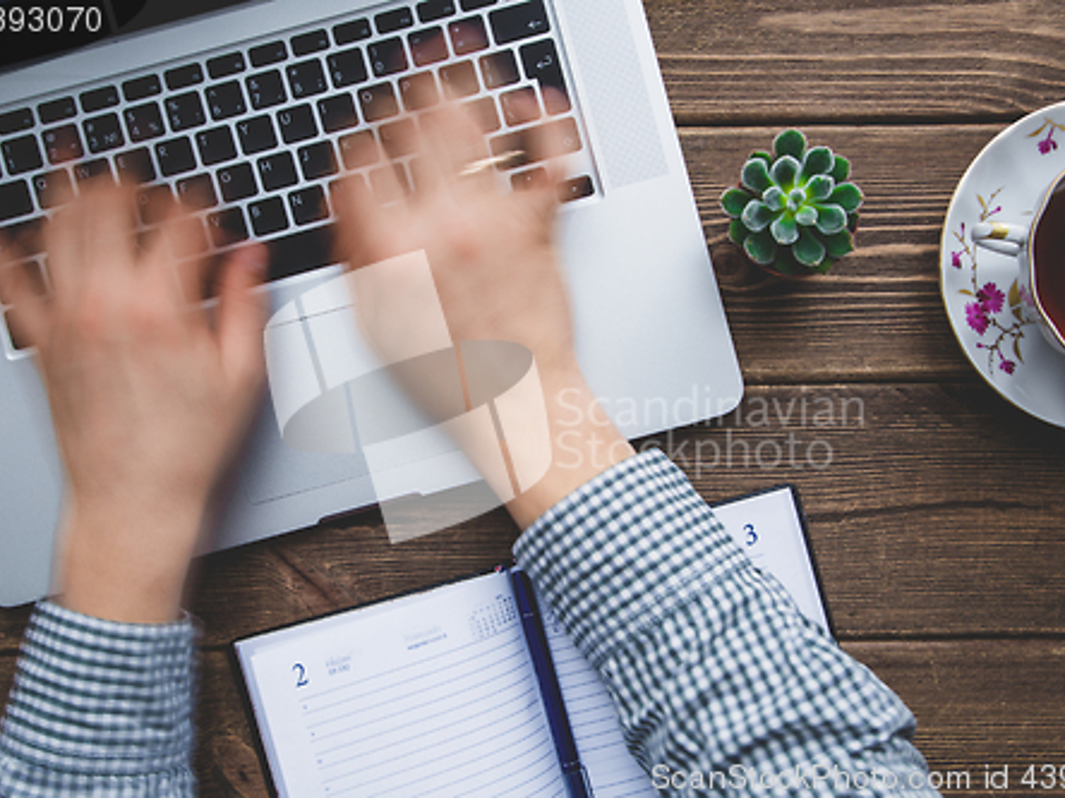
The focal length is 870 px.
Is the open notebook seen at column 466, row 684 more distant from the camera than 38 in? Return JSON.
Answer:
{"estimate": false}
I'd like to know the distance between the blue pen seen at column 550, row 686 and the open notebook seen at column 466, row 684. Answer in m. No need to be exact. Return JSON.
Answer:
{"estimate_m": 0.04}
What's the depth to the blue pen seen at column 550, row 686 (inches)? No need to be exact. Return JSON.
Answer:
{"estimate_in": 16}
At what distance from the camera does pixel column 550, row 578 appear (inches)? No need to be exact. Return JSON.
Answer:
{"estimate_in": 15}
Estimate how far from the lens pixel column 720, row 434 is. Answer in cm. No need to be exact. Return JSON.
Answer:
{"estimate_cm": 45}
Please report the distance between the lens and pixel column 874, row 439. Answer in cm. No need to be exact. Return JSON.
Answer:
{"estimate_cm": 45}
